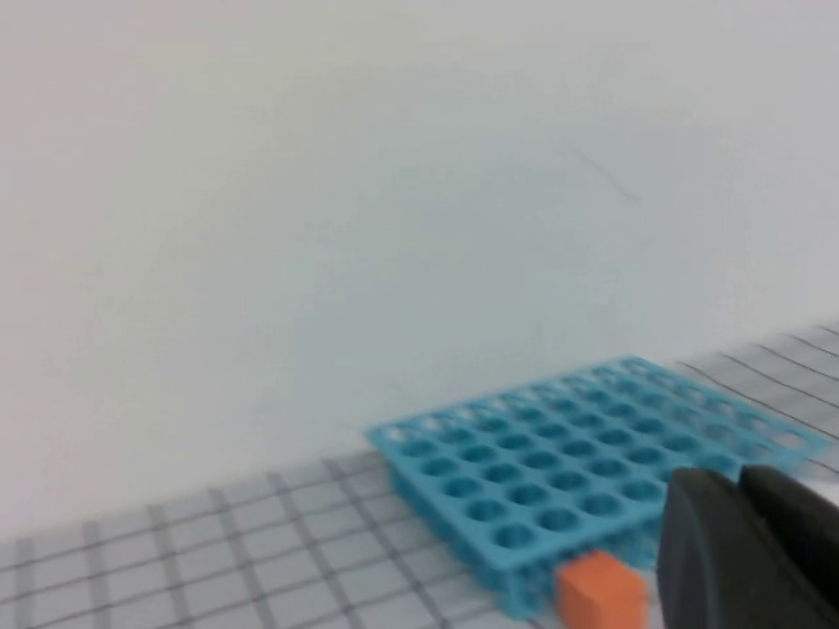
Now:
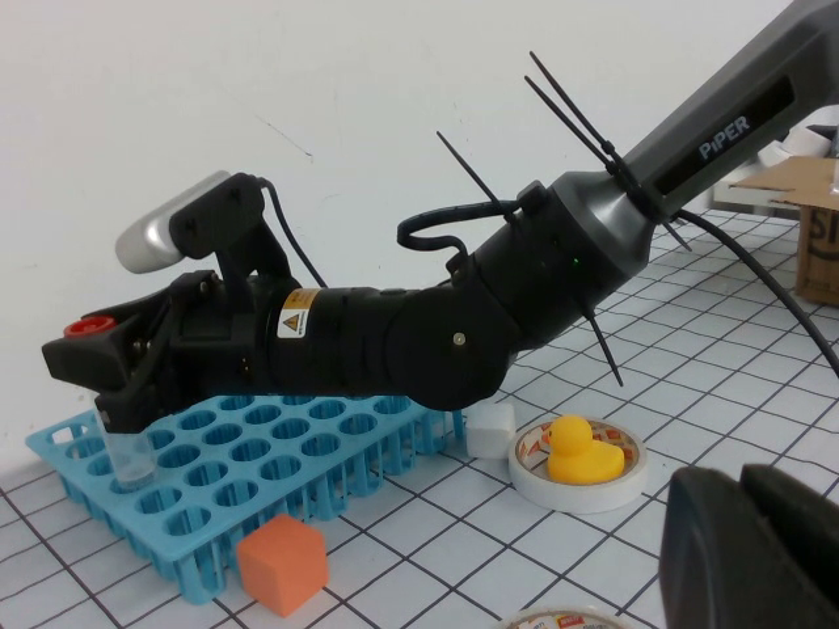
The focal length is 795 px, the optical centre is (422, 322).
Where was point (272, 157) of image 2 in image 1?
[608, 199]
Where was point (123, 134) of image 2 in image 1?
[481, 170]
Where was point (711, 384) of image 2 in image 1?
out of view
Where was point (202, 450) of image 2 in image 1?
[523, 471]
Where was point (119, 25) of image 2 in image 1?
[494, 72]
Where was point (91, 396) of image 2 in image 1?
[420, 402]
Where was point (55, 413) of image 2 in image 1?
[388, 414]
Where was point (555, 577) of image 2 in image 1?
out of view
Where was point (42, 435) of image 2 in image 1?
[378, 429]
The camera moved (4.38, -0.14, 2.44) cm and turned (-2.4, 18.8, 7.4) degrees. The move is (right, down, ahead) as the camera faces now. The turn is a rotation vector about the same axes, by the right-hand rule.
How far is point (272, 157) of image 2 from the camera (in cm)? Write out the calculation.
In image 1: (608, 199)
Lens distortion: small
With the camera's turn undone = (608, 199) rotated by (2.4, -18.8, -7.4) degrees = (325, 161)
Shift in x = 325 - 272 = 53 px
Pixels from centre = 325 - 422 = -97 px
Depth = (focal length · move right - pixels from centre · move ahead) / shift = (795 · 4.38 - (-97) · 2.44) / 53 = (3482.1 - (-236.68)) / 53 = 3718.78 / 53 = 70.2 cm
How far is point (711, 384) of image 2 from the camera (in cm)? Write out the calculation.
In image 1: out of view, so can't triangulate
Depth ≈ 65.1 cm
